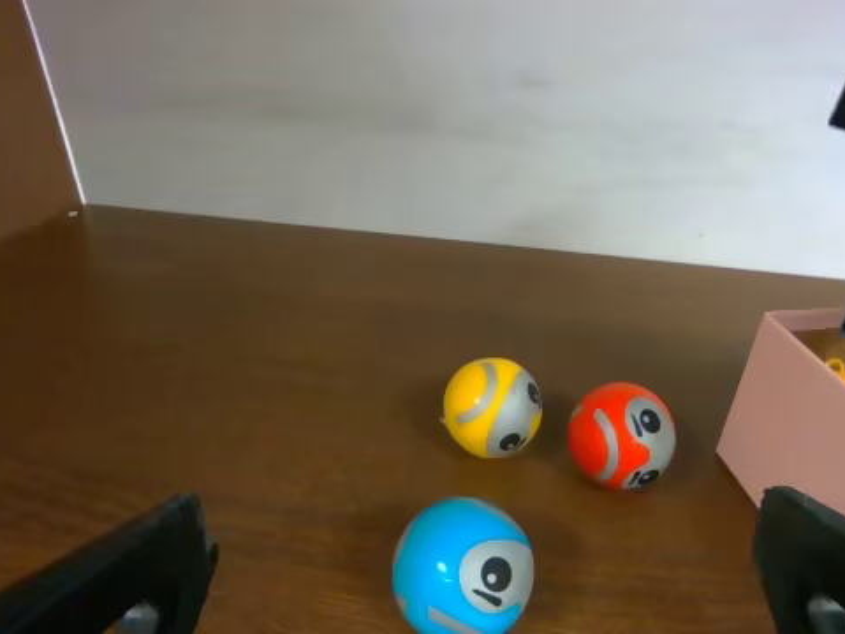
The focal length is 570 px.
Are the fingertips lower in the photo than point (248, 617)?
No.
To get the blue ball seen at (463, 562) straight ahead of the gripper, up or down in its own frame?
You'd move down.
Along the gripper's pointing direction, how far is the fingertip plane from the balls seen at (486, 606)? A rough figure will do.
The balls seen at (486, 606): 8 centimeters.
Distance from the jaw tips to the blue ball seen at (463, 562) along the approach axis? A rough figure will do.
Close to 8 centimeters.
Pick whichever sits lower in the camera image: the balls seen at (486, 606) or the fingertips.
The balls seen at (486, 606) is lower in the camera image.
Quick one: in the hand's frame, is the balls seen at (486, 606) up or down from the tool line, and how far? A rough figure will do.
Shift 12 centimeters down.
